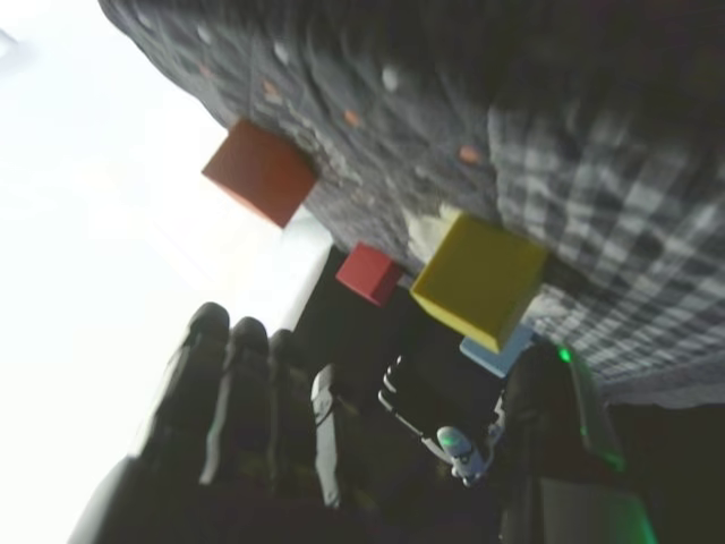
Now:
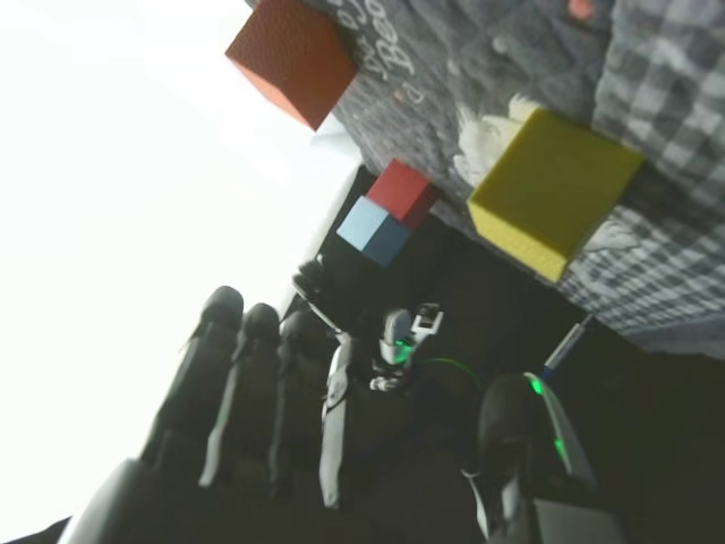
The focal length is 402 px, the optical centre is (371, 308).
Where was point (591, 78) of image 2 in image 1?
[491, 198]
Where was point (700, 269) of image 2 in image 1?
[621, 333]
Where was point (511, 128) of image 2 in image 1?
[445, 226]
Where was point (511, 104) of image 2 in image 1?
[441, 209]
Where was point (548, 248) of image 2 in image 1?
[479, 329]
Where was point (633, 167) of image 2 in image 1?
[542, 257]
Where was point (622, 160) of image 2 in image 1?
[531, 253]
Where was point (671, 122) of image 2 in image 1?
[556, 229]
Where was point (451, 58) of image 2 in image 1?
[388, 177]
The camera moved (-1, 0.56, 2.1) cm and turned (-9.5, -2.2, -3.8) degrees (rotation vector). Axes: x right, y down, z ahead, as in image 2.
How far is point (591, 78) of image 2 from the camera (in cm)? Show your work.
Same point in image 1: (491, 198)
Lens distortion: too large to triangulate
Estimated depth ≈ 9.7 cm
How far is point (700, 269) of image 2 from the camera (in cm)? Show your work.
Same point in image 1: (621, 333)
Lens distortion: too large to triangulate
Estimated depth ≈ 14.9 cm
